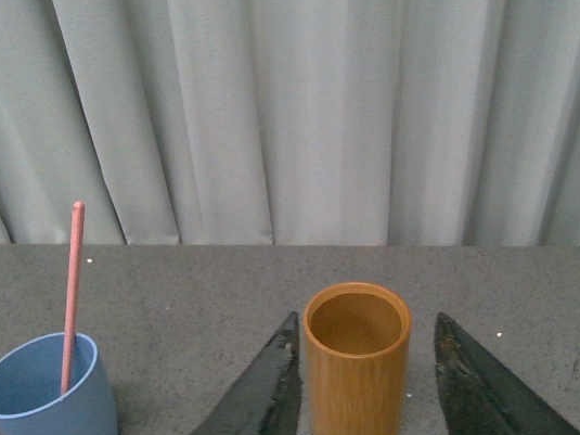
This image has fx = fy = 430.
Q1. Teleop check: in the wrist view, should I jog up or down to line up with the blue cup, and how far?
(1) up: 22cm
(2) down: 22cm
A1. (2)

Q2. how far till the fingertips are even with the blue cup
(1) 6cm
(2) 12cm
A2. (2)

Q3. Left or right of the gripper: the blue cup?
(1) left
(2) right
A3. (1)

